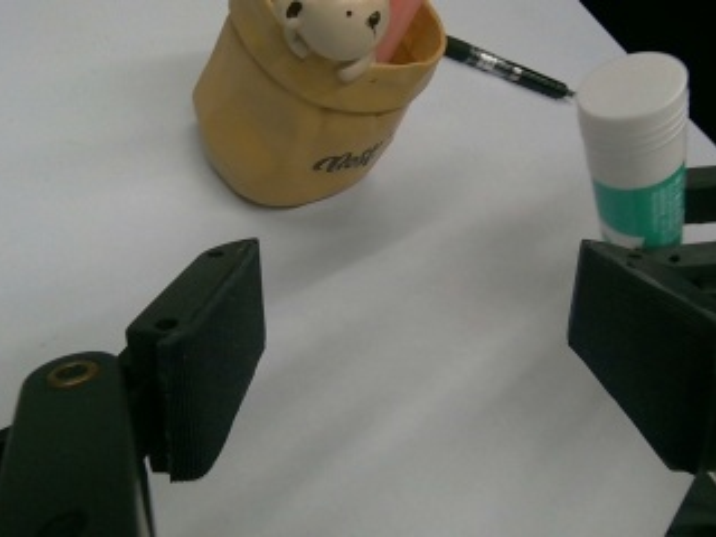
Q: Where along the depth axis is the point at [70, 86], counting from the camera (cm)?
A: ~20.3 cm
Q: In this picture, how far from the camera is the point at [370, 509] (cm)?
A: ~16.6 cm
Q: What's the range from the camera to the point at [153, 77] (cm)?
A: ~22.1 cm
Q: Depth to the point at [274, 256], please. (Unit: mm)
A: ~200 mm
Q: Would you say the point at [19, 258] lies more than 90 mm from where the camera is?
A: yep
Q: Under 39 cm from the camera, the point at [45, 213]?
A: yep
